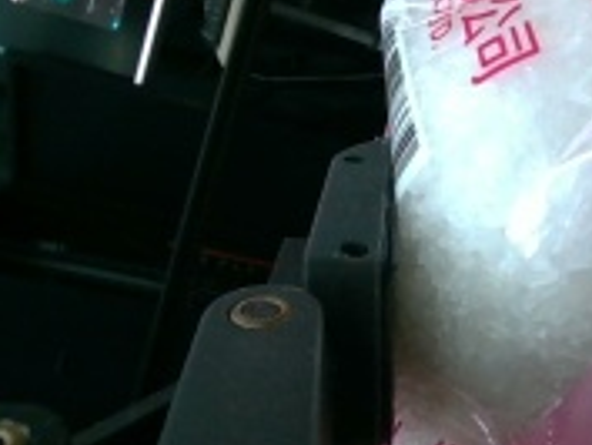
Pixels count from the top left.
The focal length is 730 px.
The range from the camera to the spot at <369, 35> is 1.62 metres.
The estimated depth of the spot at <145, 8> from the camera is 1.63 metres.
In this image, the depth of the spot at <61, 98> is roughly 1.67 metres.
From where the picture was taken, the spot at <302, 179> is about 1.62 metres away.
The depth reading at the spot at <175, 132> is 1.69 metres.
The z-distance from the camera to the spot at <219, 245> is 1.62 metres.
